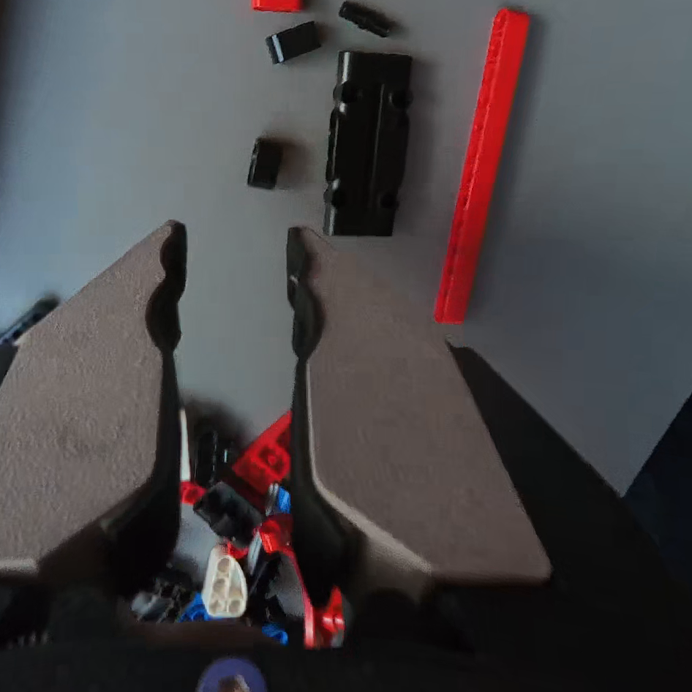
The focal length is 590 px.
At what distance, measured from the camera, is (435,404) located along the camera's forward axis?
89 mm

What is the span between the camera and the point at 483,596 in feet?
0.223

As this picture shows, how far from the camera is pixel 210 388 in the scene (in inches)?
8.01

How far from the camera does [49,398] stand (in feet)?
0.259

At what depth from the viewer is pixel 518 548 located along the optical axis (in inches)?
2.87

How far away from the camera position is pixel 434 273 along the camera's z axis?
0.710 feet

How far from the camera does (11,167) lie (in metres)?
0.156
